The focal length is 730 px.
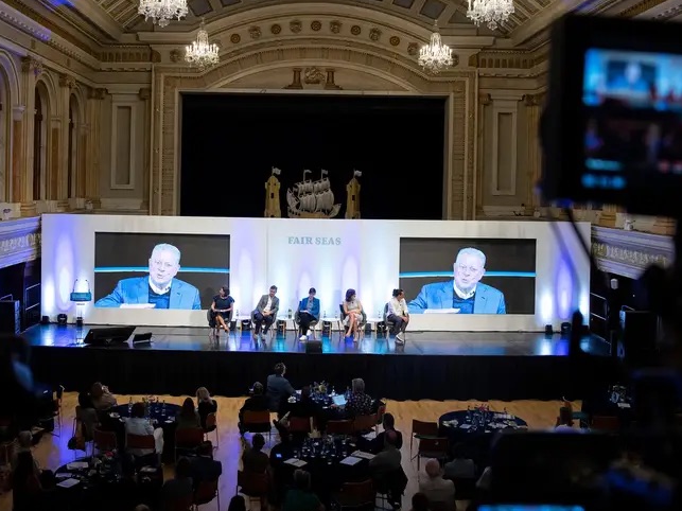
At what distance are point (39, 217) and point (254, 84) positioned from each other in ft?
27.1

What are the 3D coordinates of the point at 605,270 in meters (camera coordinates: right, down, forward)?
(6.26, 0.33, 18.22)

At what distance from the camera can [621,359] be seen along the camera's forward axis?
263cm

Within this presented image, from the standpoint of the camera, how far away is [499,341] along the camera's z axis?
16750 millimetres

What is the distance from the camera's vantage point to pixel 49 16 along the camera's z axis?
56.3 feet

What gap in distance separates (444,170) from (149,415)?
1506 centimetres

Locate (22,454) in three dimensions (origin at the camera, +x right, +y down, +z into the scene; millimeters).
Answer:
(-3544, 2210, 8064)

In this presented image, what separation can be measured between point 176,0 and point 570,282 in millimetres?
11150

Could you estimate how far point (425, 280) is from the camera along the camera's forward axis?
57.9ft

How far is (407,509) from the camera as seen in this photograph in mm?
9531

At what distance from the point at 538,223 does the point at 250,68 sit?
32.9ft

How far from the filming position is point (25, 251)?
16.9m

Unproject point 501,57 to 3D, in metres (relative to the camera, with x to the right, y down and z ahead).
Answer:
(4.90, -6.11, 22.66)

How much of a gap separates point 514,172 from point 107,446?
1674 centimetres

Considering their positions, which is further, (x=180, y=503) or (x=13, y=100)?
(x=13, y=100)

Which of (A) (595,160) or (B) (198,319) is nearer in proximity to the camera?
(A) (595,160)

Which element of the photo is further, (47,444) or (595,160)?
(47,444)

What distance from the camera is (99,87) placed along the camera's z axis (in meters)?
21.8

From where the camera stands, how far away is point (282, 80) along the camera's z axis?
22699mm

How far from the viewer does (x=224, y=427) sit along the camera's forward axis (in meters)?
13.1

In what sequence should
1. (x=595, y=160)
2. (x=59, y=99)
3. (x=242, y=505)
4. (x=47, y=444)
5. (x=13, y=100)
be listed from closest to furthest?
(x=595, y=160) → (x=242, y=505) → (x=47, y=444) → (x=13, y=100) → (x=59, y=99)

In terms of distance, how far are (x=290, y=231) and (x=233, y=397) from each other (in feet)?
13.7

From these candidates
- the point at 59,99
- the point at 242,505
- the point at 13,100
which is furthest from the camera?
the point at 59,99
